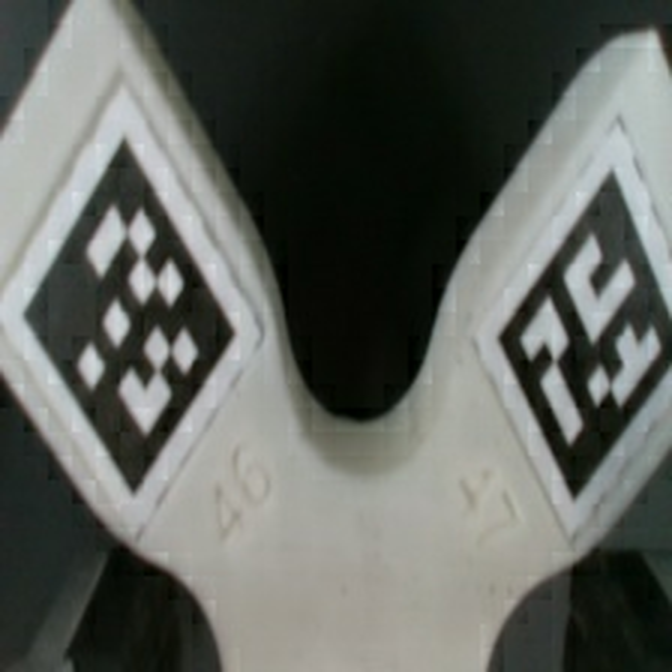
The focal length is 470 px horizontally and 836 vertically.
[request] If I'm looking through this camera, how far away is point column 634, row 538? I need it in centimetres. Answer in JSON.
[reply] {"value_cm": 11.6}
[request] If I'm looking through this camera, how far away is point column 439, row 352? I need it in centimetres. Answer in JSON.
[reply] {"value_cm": 7.4}
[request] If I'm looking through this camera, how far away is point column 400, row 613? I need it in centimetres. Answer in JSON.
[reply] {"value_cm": 7.2}
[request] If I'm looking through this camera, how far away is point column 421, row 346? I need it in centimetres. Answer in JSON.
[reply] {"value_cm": 10.5}
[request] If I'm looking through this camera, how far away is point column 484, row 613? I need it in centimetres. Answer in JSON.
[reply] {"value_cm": 7.2}
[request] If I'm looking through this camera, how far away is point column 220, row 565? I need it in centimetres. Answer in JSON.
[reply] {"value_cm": 6.9}
